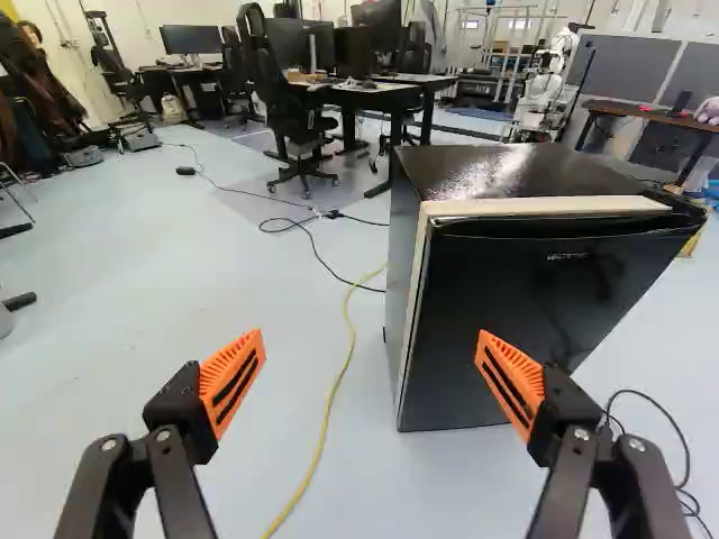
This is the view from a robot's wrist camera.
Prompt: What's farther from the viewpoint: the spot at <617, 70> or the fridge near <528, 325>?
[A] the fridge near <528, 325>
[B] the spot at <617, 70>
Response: B

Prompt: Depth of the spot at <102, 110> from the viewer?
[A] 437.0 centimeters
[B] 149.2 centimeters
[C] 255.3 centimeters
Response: A

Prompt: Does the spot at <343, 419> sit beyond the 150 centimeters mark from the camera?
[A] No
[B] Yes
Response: A

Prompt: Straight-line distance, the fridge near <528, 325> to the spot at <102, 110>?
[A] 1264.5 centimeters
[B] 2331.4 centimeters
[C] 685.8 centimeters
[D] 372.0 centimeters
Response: C

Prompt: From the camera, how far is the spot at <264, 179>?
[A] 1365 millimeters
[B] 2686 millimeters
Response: B

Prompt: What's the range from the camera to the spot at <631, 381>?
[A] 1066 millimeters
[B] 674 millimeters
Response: A

